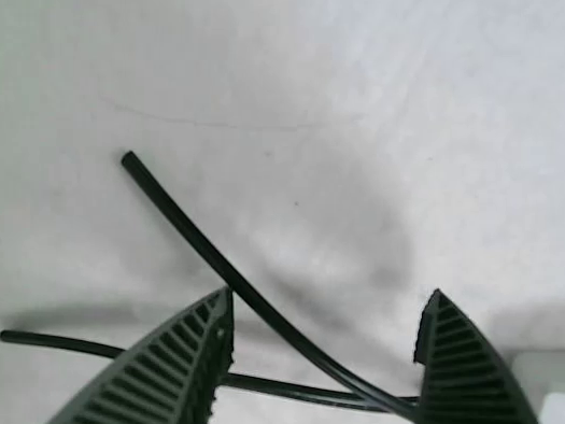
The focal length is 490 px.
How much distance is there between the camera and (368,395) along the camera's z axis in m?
0.126

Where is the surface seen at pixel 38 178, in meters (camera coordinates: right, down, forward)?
(-0.061, -0.008, 0.119)

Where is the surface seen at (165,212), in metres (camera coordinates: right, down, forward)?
(-0.029, 0.000, 0.120)

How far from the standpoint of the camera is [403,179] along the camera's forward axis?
0.120 meters

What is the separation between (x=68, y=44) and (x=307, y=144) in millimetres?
60

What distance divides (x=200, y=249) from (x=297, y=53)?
0.052 meters

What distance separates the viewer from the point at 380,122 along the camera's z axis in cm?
11.5

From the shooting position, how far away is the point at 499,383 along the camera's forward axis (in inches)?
3.79

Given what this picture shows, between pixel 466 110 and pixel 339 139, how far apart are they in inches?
1.14

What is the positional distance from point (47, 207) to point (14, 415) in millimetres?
71

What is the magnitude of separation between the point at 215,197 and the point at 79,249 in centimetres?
3.9

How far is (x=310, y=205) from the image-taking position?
122mm

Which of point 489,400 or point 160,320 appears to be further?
point 160,320

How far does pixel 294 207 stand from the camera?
122mm

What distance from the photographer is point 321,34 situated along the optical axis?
0.356 feet

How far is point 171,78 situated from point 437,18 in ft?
0.197

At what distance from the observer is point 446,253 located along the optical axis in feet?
0.416

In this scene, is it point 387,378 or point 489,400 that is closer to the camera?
point 489,400

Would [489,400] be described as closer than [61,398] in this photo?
Yes

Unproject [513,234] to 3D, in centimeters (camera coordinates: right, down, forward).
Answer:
(5.7, 0.5, 12.5)

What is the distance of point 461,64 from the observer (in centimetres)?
11.1
